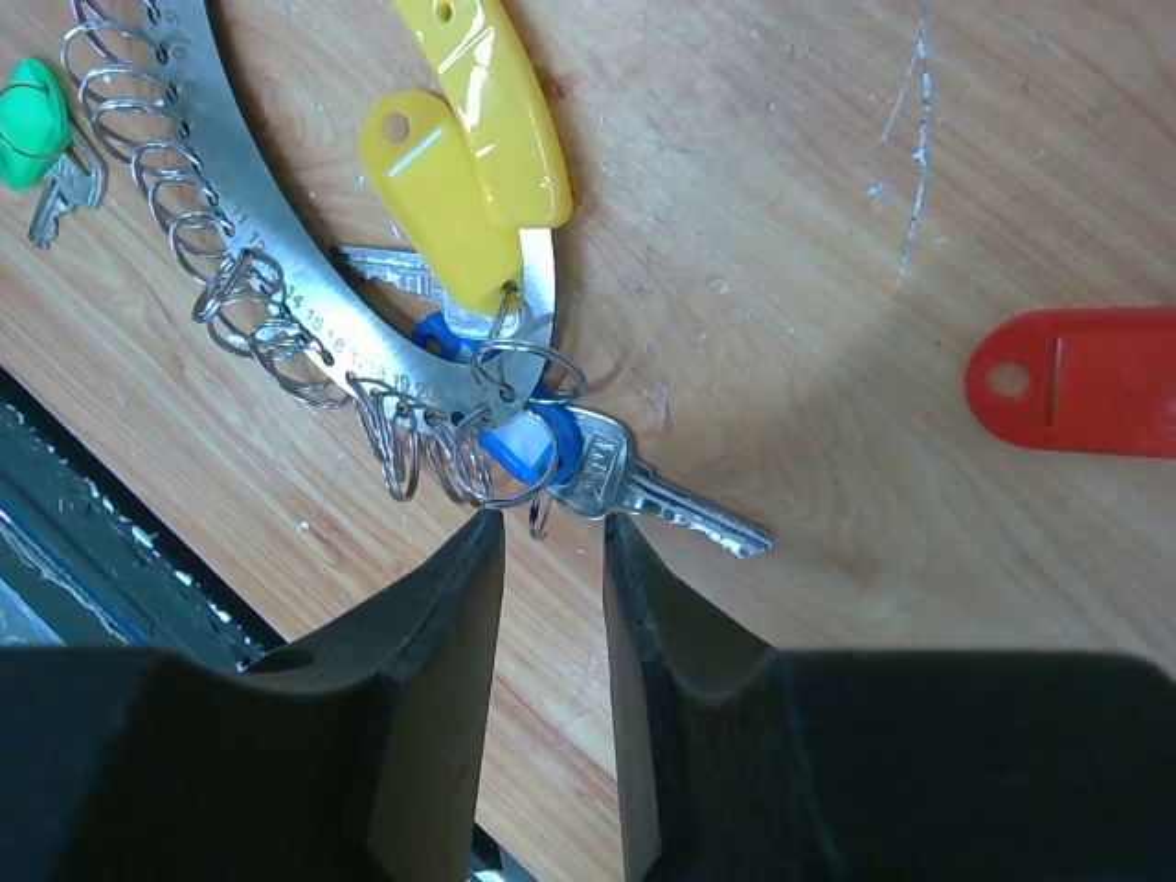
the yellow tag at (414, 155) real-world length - 47mm
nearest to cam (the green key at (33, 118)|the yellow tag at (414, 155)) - the yellow tag
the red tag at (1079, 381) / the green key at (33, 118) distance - 253mm
